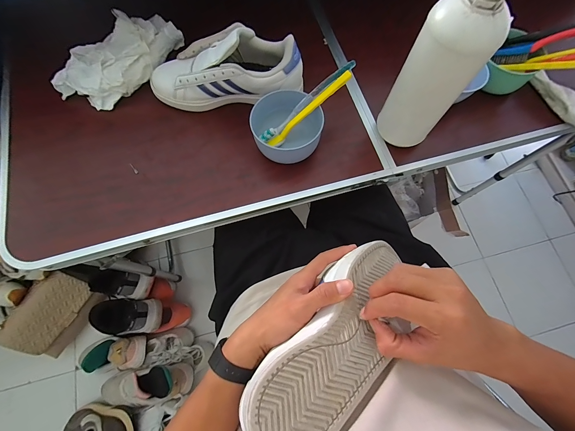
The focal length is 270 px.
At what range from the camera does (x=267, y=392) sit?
21.8 centimetres

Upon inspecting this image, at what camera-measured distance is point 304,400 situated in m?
0.224

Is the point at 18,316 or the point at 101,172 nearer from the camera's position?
the point at 101,172

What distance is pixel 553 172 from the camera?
40.70 inches

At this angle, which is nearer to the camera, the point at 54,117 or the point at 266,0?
the point at 54,117

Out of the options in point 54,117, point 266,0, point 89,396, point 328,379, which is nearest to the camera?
point 328,379

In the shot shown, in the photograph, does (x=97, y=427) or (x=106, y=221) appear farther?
(x=97, y=427)

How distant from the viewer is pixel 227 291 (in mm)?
415

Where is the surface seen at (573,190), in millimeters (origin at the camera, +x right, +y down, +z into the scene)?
(1072, -93, 997)

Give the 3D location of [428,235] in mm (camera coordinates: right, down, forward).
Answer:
(568, 81, 1069)

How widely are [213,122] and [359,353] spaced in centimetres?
41.3

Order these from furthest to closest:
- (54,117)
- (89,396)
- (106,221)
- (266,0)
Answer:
1. (89,396)
2. (266,0)
3. (54,117)
4. (106,221)

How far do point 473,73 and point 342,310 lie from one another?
0.305 meters

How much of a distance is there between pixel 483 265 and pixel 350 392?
39.89 inches

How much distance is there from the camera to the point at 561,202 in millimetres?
1046

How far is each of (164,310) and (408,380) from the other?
737 millimetres

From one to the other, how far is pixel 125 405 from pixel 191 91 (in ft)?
2.763

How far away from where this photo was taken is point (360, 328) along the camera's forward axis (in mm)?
271

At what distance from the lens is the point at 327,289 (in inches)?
10.66

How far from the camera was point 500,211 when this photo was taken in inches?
40.17

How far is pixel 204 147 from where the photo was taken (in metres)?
0.448

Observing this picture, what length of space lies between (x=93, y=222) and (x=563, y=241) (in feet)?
4.802

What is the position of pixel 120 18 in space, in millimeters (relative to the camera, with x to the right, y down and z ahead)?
(-282, -332, 448)
